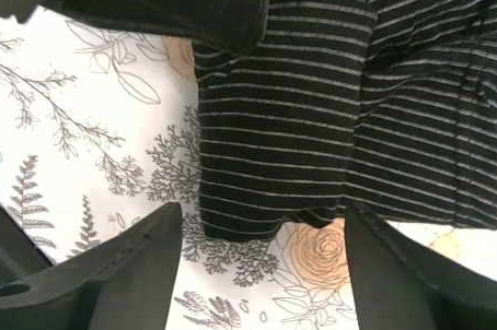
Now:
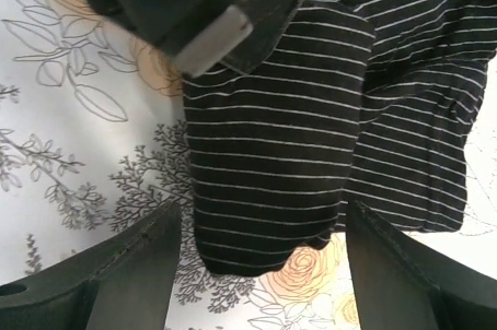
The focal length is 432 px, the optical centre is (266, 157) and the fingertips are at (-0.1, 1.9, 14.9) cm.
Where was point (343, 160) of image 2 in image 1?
[338, 138]
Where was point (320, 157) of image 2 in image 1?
[307, 132]
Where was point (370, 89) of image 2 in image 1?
[372, 68]
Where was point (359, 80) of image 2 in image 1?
[352, 59]
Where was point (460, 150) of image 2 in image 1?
[495, 137]
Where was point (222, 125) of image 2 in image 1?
[218, 101]
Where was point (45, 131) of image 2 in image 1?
[96, 111]
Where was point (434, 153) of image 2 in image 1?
[462, 140]
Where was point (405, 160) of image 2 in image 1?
[427, 146]
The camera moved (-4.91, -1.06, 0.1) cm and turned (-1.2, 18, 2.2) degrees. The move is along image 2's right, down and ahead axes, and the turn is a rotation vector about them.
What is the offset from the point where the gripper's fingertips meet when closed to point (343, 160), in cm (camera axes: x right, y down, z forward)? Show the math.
Match in image 1: (338, 138)
Lens distortion: small
With the camera's turn undone = (338, 138) rotated by (1.2, -18, -2.2) degrees = (200, 129)
Shift in x = 200 - 343 = -143 px
Pixels from centre = 200 - 266 = -66 px
Depth = (focal length * move right - pixels from centre * move ahead) / shift = (432 * (-4.91) - (-66) * 0.1) / (-143) = (-2121.12 - (-6.6)) / (-143) = -2114.52 / (-143) = 14.8 cm
Right of the camera = (x - centre x) * depth / focal length = (343 - 266) * 14.8 / 432 = 2.6 cm
Down from the camera = (y - centre y) * depth / focal length = (160 - 157) * 14.8 / 432 = 0.1 cm
From the fingertips = (right, down, depth) - fingertips = (2.6, 0.1, 14.8) - (-0.1, 1.9, 14.9) = (2.7, -1.8, -0.1) cm
If I closed now, would that point be between the fingertips? maybe
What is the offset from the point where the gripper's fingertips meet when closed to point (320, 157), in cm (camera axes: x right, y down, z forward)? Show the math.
Match in image 1: (307, 132)
Lens distortion: small
With the camera's turn undone = (307, 132) rotated by (1.2, -18, -2.2) degrees = (168, 123)
Shift in x = 168 - 320 = -152 px
Pixels from centre = 168 - 266 = -98 px
Depth = (focal length * move right - pixels from centre * move ahead) / shift = (432 * (-4.91) - (-98) * 0.1) / (-152) = (-2121.12 - (-9.8)) / (-152) = -2111.32 / (-152) = 13.9 cm
Right of the camera = (x - centre x) * depth / focal length = (320 - 266) * 13.9 / 432 = 1.7 cm
Down from the camera = (y - centre y) * depth / focal length = (157 - 157) * 13.9 / 432 = 0.0 cm
From the fingertips = (right, down, depth) - fingertips = (1.7, 0.0, 13.9) - (-0.1, 1.9, 14.9) = (1.8, -1.9, -1.0) cm
If I closed now, would that point be between the fingertips? no
